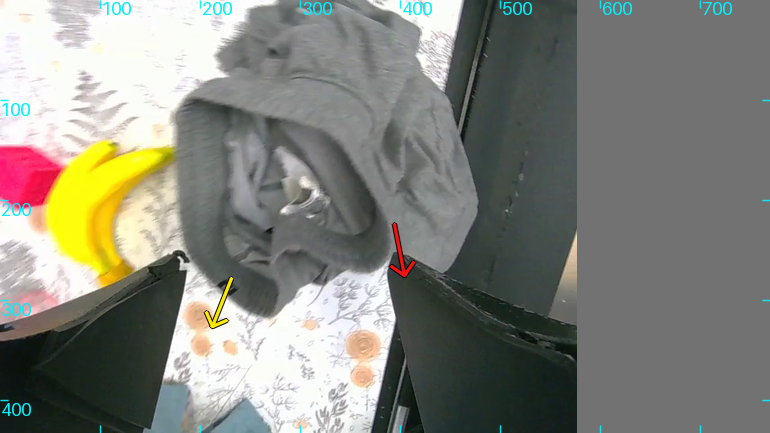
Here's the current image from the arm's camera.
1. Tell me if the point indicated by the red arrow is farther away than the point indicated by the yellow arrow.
nope
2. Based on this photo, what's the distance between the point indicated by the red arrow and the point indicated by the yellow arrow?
about 35.4 cm
